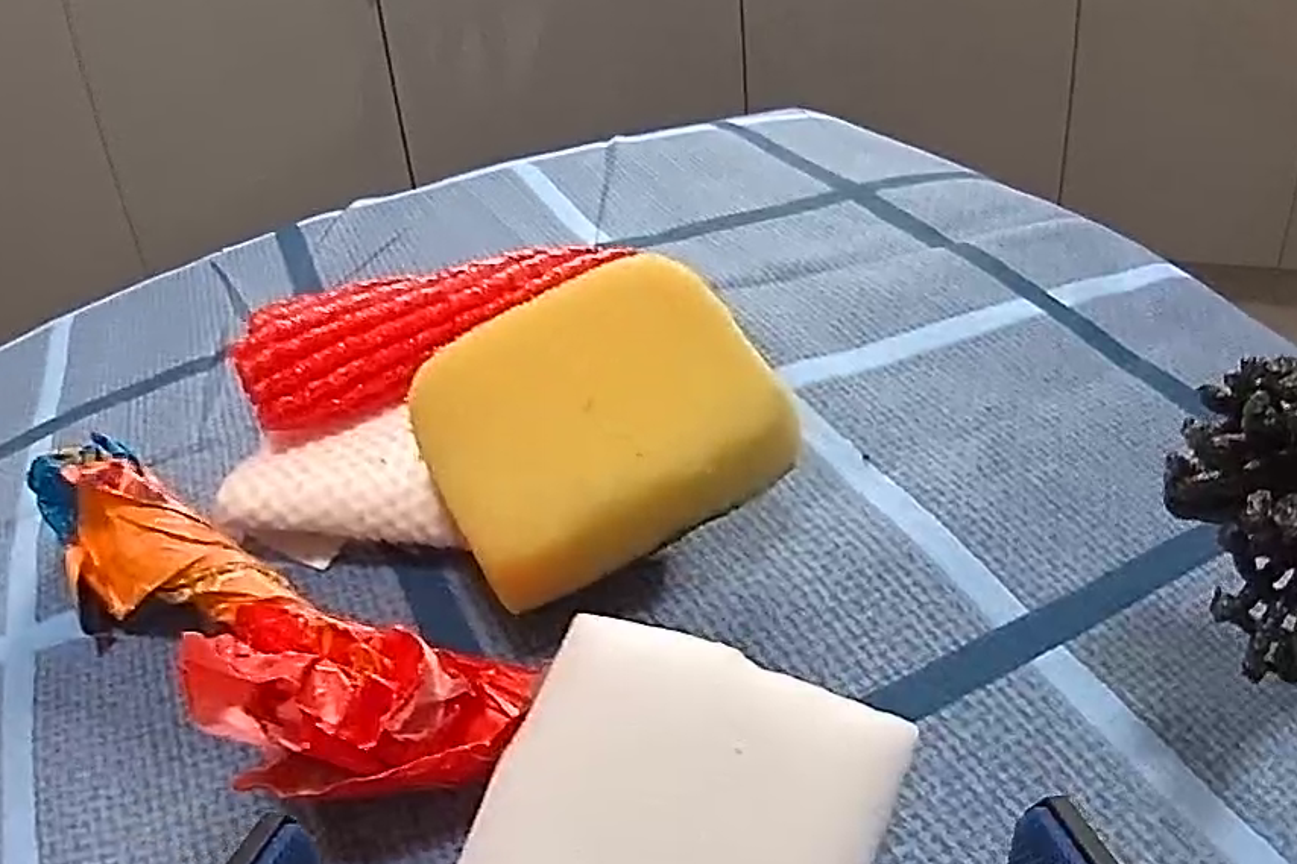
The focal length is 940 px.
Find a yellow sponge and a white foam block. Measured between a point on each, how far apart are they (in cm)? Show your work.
Yellow sponge: pixel (602, 416), depth ≈ 17.7 cm
White foam block: pixel (685, 814), depth ≈ 12.2 cm
Gap across the image ≈ 6.3 cm
Depth gap = 17.7 − 12.2 = 5.5 cm
Straight-line distance = √(gap across the image² + depth gap²) = √(6.3² + 5.5²) = 8.4 cm
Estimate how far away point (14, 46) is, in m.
0.90
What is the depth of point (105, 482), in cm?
19.2
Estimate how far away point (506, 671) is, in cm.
17.5
